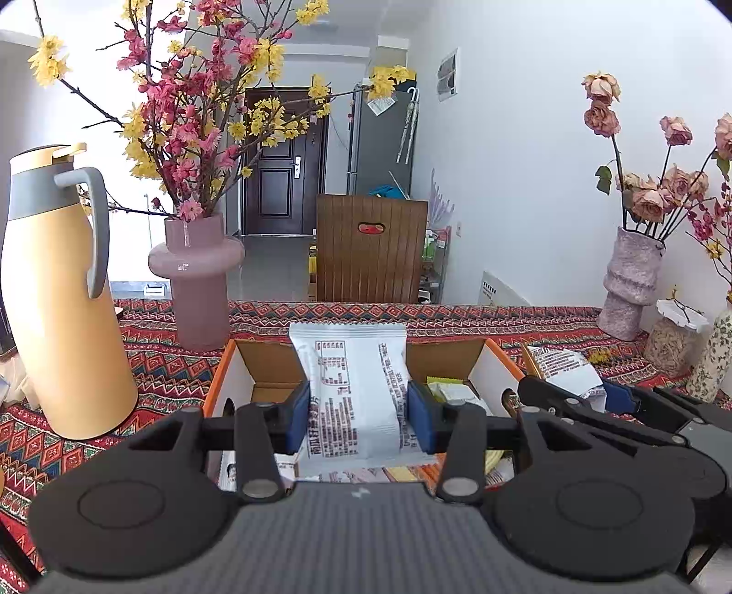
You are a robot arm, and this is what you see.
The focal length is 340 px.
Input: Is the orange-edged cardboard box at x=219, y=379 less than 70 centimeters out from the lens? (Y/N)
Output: Y
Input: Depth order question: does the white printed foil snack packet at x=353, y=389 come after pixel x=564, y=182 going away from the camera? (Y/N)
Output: N
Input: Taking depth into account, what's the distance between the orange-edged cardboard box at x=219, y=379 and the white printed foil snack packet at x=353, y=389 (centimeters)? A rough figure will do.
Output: approximately 21 centimeters
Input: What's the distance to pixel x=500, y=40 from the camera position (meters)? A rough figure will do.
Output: approximately 1.20 meters
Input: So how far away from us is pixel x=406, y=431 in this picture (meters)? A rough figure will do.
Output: approximately 0.13 meters
